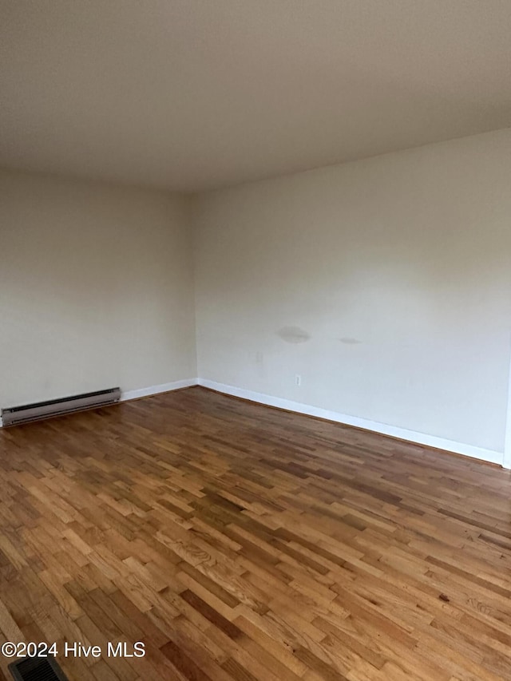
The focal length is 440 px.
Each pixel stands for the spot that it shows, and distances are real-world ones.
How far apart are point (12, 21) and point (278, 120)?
5.25 ft

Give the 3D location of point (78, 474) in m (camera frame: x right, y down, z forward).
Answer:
(-1.31, 0.99, 3.27)

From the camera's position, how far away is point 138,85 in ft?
7.52

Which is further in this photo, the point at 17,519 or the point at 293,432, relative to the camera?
the point at 293,432

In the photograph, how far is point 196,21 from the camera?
170cm

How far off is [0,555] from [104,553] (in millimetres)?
549

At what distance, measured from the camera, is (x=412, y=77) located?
2.22 metres

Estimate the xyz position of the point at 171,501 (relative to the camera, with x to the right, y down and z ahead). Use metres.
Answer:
(-0.54, 1.03, 2.84)

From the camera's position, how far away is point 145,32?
1782mm

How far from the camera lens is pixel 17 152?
11.7ft

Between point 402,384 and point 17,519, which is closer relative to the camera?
point 17,519

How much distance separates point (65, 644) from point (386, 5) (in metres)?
2.71

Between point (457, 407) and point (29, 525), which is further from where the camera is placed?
point (457, 407)

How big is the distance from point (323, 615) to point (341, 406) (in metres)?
2.55

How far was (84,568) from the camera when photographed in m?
2.20

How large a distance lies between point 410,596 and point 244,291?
12.0 ft

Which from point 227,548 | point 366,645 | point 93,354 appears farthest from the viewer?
point 93,354

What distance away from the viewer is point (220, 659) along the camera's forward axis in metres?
1.67

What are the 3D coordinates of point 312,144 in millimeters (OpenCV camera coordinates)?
(438, -1507, 3400)

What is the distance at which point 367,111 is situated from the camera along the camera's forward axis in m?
2.72

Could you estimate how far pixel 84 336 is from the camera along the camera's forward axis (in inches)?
191

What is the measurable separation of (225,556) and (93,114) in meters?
2.66

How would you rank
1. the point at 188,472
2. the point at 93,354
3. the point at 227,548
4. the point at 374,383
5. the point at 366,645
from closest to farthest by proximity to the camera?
the point at 366,645
the point at 227,548
the point at 188,472
the point at 374,383
the point at 93,354
